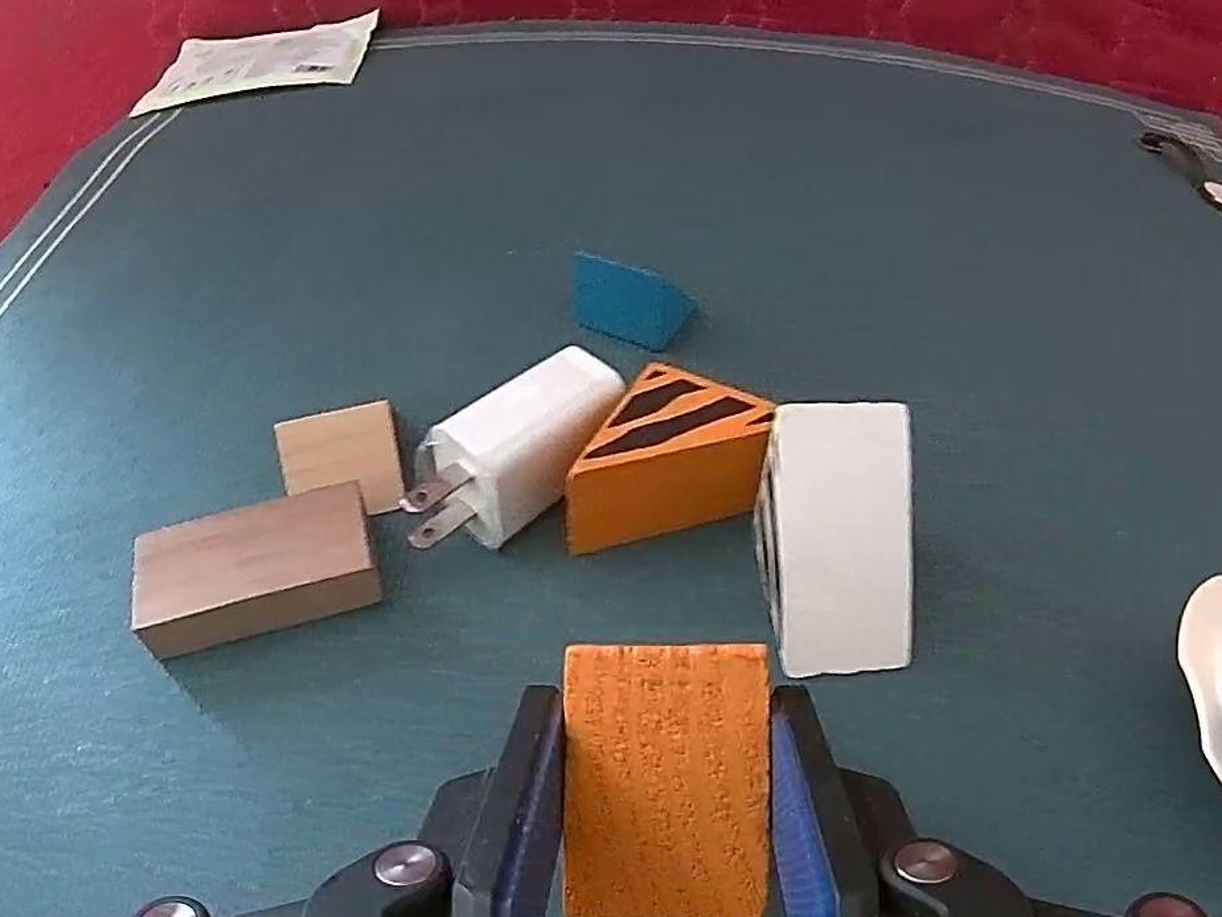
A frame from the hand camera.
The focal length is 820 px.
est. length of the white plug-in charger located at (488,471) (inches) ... 2.5
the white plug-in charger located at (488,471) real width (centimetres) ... 2.9
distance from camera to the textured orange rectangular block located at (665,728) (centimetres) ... 10.8
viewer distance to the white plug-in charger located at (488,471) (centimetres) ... 16.6
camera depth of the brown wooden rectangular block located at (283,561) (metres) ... 0.163
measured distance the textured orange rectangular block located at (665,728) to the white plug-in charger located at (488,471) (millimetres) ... 78
